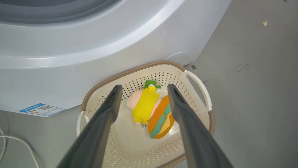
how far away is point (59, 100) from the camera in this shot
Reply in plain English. Close to 33.8 cm.
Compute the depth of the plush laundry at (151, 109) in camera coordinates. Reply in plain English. Depth: 34.3 cm.
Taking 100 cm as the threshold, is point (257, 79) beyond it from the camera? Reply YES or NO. NO
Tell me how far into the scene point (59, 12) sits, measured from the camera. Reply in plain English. It's roughly 16.6 cm from the lens.
